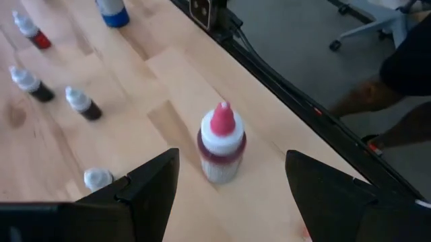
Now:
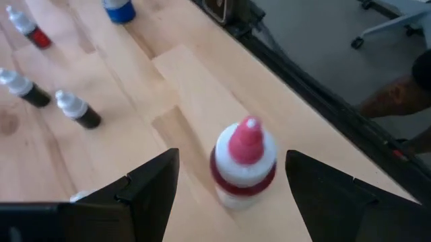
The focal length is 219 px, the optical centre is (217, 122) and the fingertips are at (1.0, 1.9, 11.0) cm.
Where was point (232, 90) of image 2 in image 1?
[216, 87]
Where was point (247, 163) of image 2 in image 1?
[223, 135]
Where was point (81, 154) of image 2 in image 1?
[86, 143]
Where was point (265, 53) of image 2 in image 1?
[244, 55]
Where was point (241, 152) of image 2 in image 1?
[219, 127]
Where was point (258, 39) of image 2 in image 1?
[237, 43]
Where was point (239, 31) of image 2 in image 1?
[221, 37]
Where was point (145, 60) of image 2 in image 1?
[139, 61]
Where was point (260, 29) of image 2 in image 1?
[239, 35]
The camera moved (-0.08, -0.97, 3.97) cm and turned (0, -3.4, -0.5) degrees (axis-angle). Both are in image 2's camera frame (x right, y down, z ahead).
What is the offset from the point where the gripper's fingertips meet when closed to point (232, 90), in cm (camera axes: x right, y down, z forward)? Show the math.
Same point in image 1: (216, 87)
Lens distortion: small
With the camera's turn undone = (216, 87) rotated by (0, 3.4, 0.5) degrees = (229, 87)
Disparity in x = 229 - 232 = -3 px, too small to triangulate
Estimated depth: about 23.3 cm
Right of the camera = (x - centre x) * depth / focal length = (232 - 217) * 23.3 / 219 = 1.6 cm
Down from the camera = (y - centre y) * depth / focal length = (90 - 122) * 23.3 / 219 = -3.4 cm
Offset = (right, down, depth) - fingertips = (1.6, -3.4, 23.3) - (1.0, 1.9, 11.0) = (0.6, -5.3, 12.3) cm
If I closed now, would that point be between the fingertips? no
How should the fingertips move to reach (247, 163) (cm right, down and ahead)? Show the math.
Same point in image 1: (223, 135)
Lens distortion: small
With the camera's turn undone = (223, 135) rotated by (0, 3.4, 0.5) degrees = (236, 135)
Disparity in y = 135 - 163 = -28 px
Pixels from centre = 135 - 122 = 13 px
Depth = (focal length * move down - pixels from centre * move ahead) / disparity = (219 * (-0.97) - 13 * 3.97) / (-28) = (-212.43 - 51.61) / (-28) = -264.04 / (-28) = 9.4 cm
Right of the camera = (x - centre x) * depth / focal length = (247 - 217) * 9.4 / 219 = 1.3 cm
Down from the camera = (y - centre y) * depth / focal length = (163 - 122) * 9.4 / 219 = 1.8 cm
Offset = (right, down, depth) - fingertips = (1.3, 1.8, 9.4) - (1.0, 1.9, 11.0) = (0.3, -0.1, -1.6) cm
If I closed now, would that point be between the fingertips? yes
